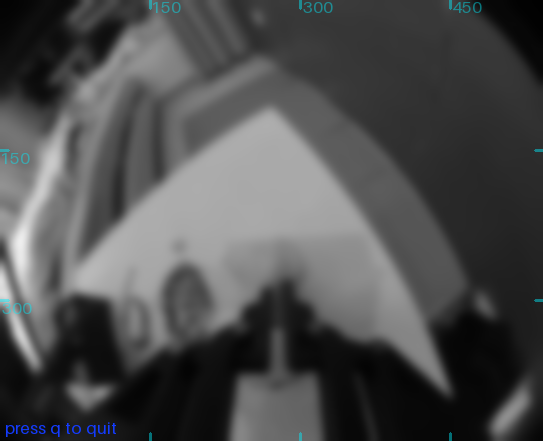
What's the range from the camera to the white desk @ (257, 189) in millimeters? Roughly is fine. 179 mm.
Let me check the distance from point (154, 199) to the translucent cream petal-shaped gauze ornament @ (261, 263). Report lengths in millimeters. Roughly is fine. They're about 173 mm apart.
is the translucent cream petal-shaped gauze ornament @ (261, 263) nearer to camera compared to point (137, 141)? Yes
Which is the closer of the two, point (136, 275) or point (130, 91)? Going with point (136, 275).
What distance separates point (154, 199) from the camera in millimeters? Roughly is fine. 226 mm or so.
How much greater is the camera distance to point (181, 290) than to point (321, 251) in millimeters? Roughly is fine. It's 26 mm deeper.
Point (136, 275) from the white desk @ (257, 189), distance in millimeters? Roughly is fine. They're about 170 mm apart.
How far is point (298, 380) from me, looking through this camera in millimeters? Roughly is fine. The camera is 123 mm from point (298, 380).
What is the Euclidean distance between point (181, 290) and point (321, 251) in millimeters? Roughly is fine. Close to 127 mm.
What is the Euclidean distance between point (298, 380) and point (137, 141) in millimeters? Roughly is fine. It's about 1038 mm.
